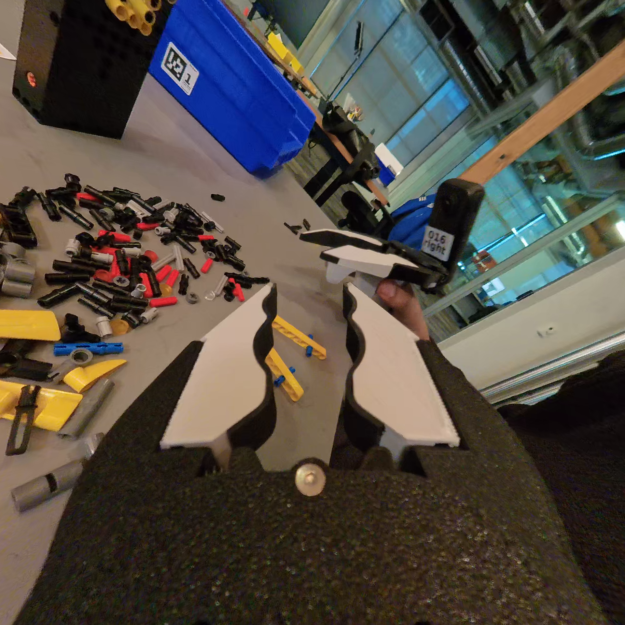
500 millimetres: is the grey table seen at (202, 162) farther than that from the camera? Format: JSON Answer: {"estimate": false}
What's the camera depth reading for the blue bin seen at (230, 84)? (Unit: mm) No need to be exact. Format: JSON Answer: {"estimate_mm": 319}
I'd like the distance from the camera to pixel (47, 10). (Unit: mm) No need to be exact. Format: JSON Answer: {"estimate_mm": 140}
